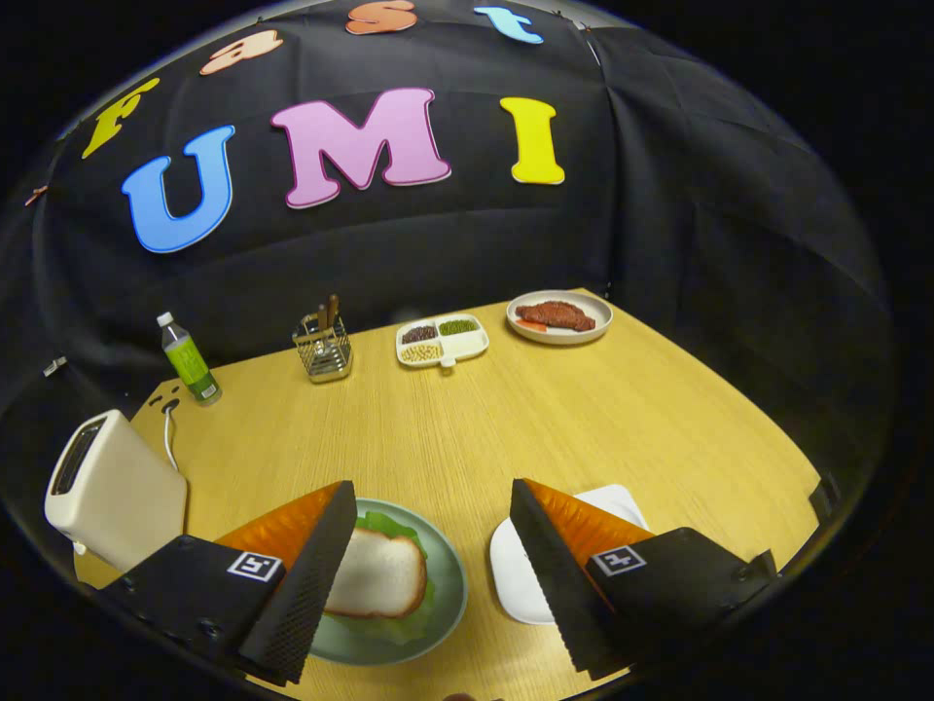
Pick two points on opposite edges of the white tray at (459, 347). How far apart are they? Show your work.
Real size ~ 15.7 cm
Opposite edges: (395, 350), (485, 333)
Size in pixels = sqrt((485 - 395)**2 + (350 - 333)**2) = 92 px
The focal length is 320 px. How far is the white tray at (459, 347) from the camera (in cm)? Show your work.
Depth = focal length * real size / size in pixels = 320 * 15.7 / 92 = 54.6 cm
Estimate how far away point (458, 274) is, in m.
0.685
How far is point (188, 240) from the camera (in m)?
0.496
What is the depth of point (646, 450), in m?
0.274
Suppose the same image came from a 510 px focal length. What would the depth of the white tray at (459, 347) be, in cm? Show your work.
Depth = focal length * real size / size in pixels = 510 * 15.7 / 92 = 87.0 cm
